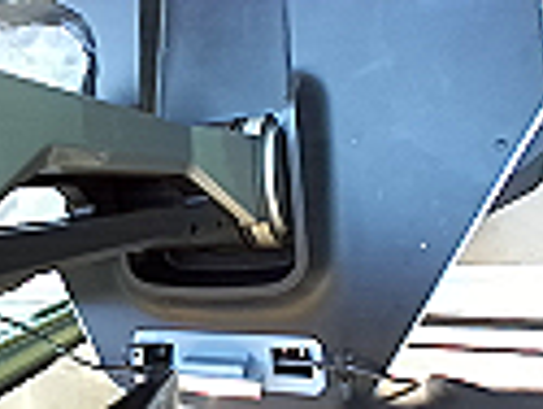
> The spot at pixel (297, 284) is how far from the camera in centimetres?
38.0
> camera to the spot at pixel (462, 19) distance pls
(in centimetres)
36.1
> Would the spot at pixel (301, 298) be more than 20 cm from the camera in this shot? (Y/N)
Y
